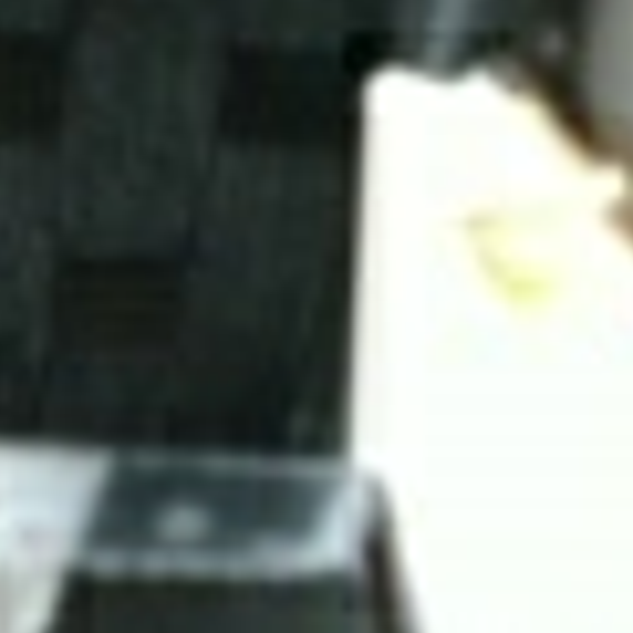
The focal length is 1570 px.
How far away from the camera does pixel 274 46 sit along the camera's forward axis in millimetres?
388

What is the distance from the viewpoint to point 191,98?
1.284 ft

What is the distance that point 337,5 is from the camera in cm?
38.6

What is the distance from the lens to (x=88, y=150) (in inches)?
15.48

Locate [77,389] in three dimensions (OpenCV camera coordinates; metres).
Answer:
(-0.065, 0.020, 0.436)

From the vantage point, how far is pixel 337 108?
0.402m

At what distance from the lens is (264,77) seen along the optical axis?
39.3 centimetres

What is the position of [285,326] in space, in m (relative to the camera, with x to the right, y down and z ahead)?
(-0.009, 0.003, 0.440)

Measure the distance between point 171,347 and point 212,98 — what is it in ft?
0.250

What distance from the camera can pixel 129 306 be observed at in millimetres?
423

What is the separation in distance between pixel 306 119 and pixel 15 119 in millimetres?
71

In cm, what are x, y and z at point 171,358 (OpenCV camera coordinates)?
(-4.0, 1.2, 43.7)

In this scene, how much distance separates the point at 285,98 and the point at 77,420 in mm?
111

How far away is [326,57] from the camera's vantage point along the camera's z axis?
393 mm

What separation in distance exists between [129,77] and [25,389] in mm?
96

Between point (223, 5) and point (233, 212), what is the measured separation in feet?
0.190

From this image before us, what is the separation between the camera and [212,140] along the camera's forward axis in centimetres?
39.9
